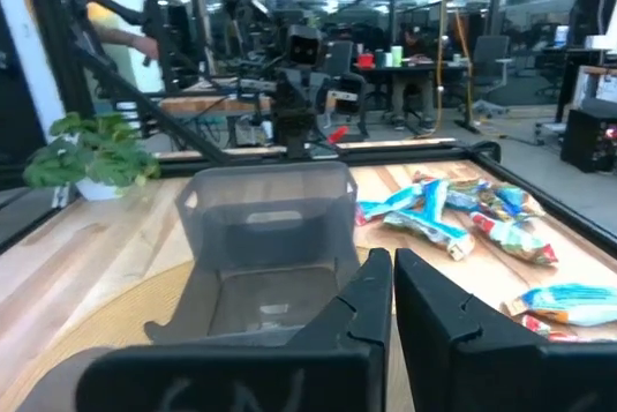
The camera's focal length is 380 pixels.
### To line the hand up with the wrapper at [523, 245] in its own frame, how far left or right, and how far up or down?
0.173m right, then 0.140m down

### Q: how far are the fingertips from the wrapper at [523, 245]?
0.367m

